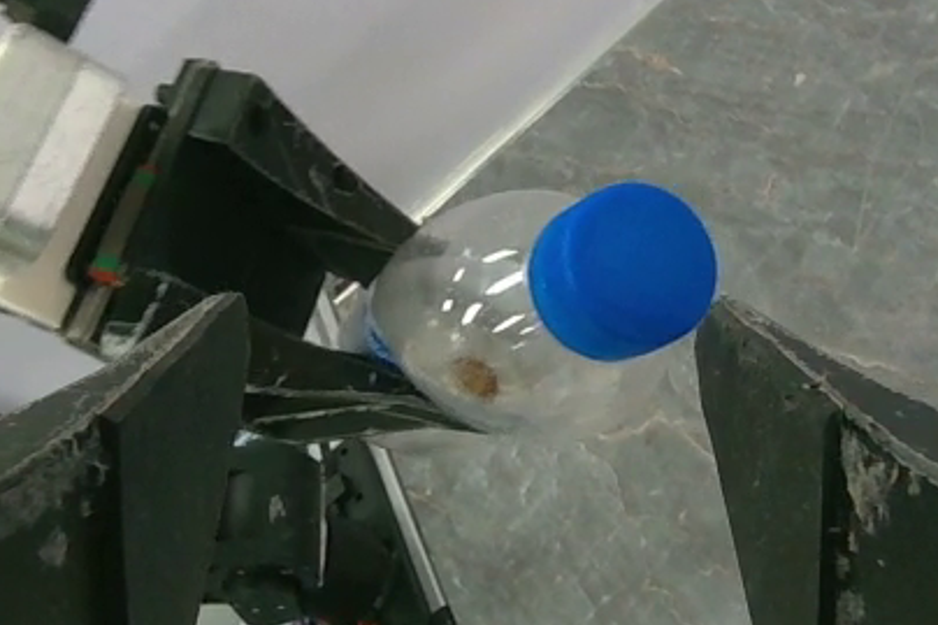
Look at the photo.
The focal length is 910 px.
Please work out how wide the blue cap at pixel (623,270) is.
1.3 in
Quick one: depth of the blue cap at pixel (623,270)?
6.2 in
